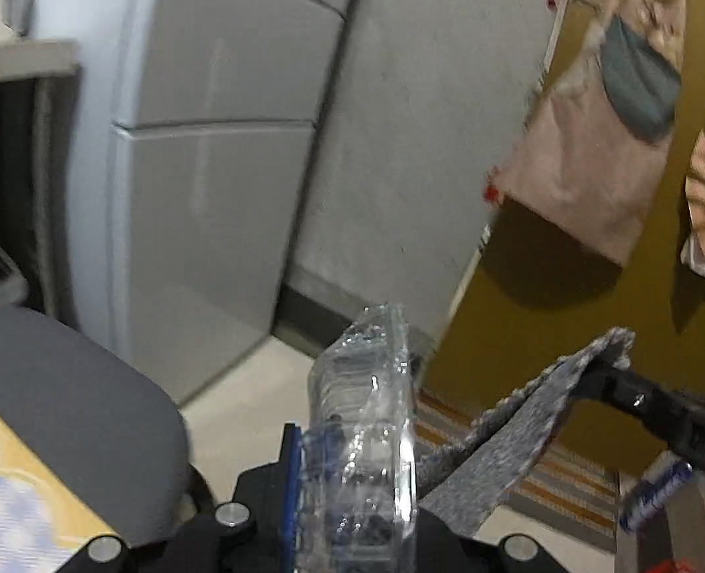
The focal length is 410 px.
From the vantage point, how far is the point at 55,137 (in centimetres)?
51.6

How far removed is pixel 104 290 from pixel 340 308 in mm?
657

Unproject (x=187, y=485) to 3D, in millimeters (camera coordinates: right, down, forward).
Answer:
(-114, 137, 243)

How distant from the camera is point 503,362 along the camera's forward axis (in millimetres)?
928

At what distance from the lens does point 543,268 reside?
811mm

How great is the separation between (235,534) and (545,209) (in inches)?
27.28

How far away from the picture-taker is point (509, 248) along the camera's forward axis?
0.83 metres

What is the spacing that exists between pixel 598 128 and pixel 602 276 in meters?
0.33

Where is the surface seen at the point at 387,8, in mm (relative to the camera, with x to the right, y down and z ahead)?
(99, -659, 799)

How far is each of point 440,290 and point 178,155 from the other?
2.243 feet

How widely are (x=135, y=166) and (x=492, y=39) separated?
2.496ft

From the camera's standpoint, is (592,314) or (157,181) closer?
(157,181)

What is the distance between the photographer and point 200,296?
744mm

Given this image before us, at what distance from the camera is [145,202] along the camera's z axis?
0.52 m

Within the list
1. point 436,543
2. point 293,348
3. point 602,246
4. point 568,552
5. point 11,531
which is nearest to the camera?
point 436,543

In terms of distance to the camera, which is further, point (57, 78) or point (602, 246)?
point (602, 246)

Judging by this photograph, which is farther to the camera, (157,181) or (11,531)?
(157,181)

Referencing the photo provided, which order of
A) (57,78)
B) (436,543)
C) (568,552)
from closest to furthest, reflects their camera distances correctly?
(436,543), (57,78), (568,552)

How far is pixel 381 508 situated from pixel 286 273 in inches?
43.51

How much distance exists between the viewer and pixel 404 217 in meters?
0.97

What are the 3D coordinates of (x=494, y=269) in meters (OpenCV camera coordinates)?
(0.310, -0.042, 0.855)

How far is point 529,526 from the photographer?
2.612ft

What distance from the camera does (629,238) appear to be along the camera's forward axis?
2.155 ft
